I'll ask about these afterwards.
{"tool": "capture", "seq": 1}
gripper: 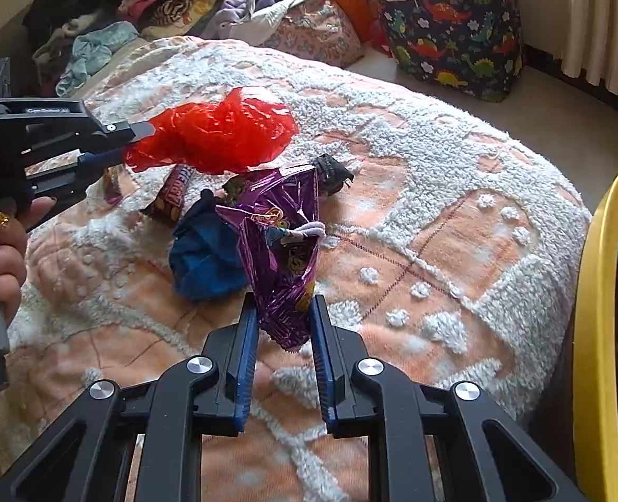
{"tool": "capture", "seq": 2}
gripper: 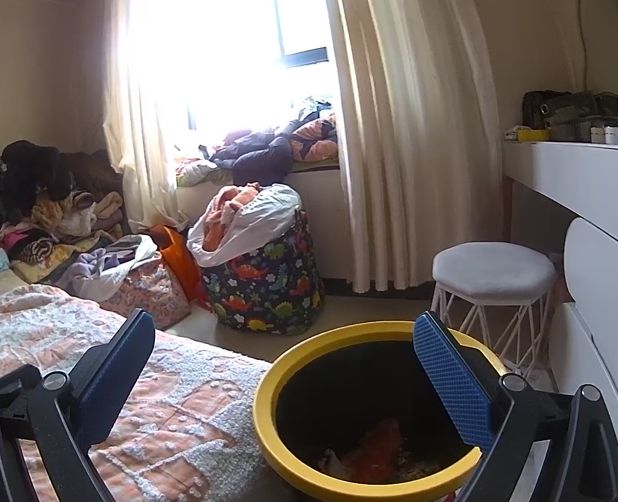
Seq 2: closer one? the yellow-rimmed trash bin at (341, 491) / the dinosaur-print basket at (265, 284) That's the yellow-rimmed trash bin.
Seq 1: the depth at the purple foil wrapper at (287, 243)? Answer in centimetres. It's 11.0 centimetres away.
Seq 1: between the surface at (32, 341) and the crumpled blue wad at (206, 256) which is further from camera It's the surface at (32, 341).
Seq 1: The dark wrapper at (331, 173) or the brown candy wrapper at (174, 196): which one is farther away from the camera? The more distant is the brown candy wrapper.
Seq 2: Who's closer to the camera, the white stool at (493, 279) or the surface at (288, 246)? Going with the white stool at (493, 279).
